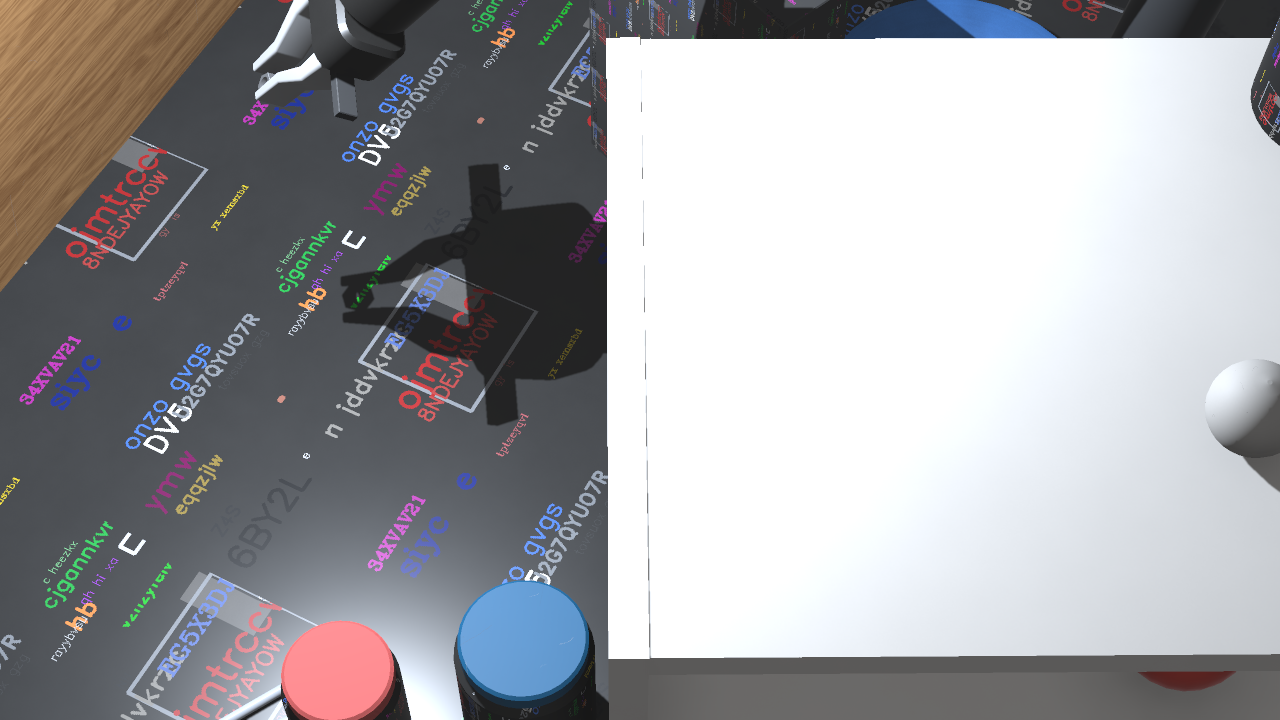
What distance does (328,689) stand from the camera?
3.682 feet

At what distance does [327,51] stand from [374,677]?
35.5 cm

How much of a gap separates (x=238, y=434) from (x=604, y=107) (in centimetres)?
35.7

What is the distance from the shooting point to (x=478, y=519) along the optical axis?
1335mm

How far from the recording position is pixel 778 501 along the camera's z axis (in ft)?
2.606

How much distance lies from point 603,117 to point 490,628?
46.0 centimetres

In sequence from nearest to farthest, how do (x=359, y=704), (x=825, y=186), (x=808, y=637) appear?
1. (x=808, y=637)
2. (x=825, y=186)
3. (x=359, y=704)

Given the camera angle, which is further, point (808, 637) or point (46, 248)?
point (46, 248)

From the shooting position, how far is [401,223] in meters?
1.469

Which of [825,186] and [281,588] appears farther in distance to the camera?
[281,588]

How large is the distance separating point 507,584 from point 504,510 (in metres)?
0.165

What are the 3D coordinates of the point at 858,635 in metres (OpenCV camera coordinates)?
(0.084, 0.106, 0.763)

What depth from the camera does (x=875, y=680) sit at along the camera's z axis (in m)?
0.920

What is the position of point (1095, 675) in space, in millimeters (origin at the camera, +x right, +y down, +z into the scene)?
(213, 147, 923)

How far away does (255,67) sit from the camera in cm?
118.5

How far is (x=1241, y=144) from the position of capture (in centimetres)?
89.7

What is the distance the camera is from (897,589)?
77.4 centimetres
